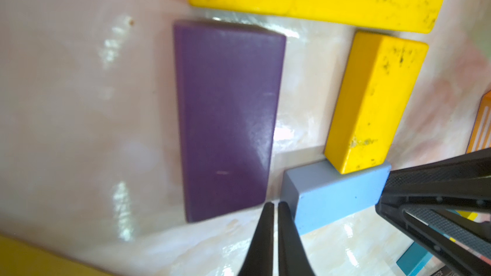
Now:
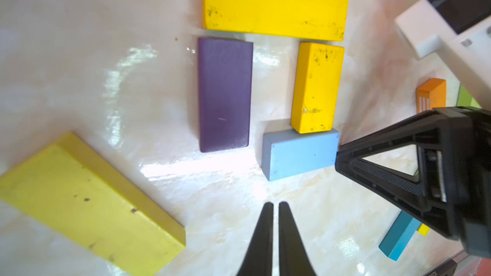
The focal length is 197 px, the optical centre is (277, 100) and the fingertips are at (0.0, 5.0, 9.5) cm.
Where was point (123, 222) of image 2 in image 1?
out of view
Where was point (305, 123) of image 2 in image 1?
[351, 160]
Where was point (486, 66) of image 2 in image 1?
out of view
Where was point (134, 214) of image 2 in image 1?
out of view
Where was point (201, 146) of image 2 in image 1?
[187, 215]
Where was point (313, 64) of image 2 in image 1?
[379, 73]
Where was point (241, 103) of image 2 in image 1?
[257, 145]
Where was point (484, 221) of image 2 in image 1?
out of view
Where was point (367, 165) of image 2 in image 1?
[425, 212]
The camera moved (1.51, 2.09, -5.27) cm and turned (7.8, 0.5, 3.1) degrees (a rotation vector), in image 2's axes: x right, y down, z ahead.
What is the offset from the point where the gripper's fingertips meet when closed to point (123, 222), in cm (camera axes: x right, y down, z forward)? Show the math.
In image 1: out of view, so can't triangulate
Depth by eye ≈ 10.7 cm
Right of the camera ≈ -8.4 cm
Down from the camera ≈ 6.3 cm
From the fingertips = (right, down, depth) - fingertips = (-8.4, 6.3, 10.7) - (0.0, 5.0, 9.5) = (-8.4, 1.3, 1.2) cm
If I closed now, would that point be between the fingertips? no
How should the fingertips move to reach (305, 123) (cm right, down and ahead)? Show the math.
In image 1: (351, 160)
Lens distortion: small
With the camera's turn undone = (351, 160) rotated by (-7.8, -0.5, -3.1) degrees = (357, 186)
Shift in y = 186 - 123 = 63 px
Pixels from centre = 186 - 100 = 86 px
Depth = (focal length * move down - pixels from centre * move ahead) / shift = (197 * 2.09 - 86 * (-5.27)) / 63 = (411.73 - (-453.22)) / 63 = 864.95 / 63 = 13.7 cm
Right of the camera = (x - centre x) * depth / focal length = (305 - 277) * 13.7 / 197 = 1.9 cm
Down from the camera = (y - centre y) * depth / focal length = (123 - 100) * 13.7 / 197 = 1.6 cm
From the fingertips = (right, down, depth) - fingertips = (1.9, 1.6, 13.7) - (0.0, 5.0, 9.5) = (1.9, -3.4, 4.2) cm
If I closed now, would that point be between the fingertips? no
